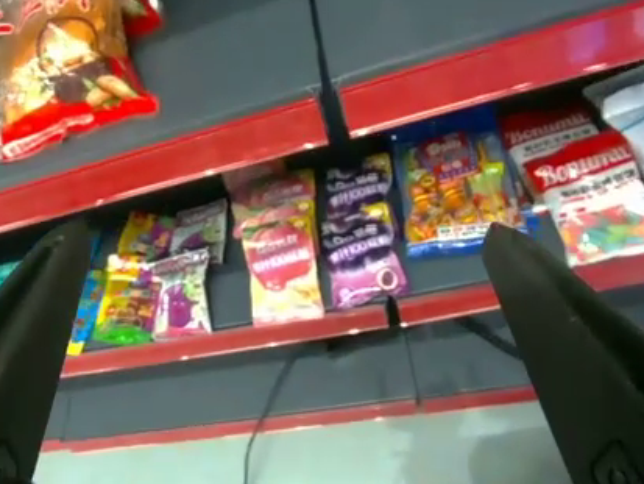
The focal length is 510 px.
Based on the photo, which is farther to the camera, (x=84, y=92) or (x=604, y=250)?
(x=604, y=250)

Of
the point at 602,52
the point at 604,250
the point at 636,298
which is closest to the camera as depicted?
the point at 602,52

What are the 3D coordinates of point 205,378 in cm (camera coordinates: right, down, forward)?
(-27.6, 32.5, 117.4)

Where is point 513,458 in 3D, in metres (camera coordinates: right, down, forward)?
(0.382, 0.437, 1.069)

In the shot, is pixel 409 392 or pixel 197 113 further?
pixel 409 392

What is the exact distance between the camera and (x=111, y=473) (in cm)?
120.3

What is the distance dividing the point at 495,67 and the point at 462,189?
0.390 metres

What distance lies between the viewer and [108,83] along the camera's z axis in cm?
43.5

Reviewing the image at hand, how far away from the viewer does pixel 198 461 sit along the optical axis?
3.865ft

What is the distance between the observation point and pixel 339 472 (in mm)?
1116

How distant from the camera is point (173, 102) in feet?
1.477

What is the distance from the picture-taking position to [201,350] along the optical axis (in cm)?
82.6

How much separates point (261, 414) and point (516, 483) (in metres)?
0.531

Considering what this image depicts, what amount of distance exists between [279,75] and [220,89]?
0.054 meters

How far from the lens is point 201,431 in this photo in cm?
113.7

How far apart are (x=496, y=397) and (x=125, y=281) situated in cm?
76.6

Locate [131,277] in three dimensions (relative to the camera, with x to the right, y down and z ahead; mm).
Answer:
(-343, 64, 886)

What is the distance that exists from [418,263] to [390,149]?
0.664 feet

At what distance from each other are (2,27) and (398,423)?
1.021m

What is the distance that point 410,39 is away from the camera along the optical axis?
1.346 ft

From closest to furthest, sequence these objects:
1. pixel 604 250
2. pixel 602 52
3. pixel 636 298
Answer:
pixel 602 52, pixel 604 250, pixel 636 298

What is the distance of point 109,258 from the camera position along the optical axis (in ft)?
2.965

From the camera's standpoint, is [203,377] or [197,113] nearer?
[197,113]
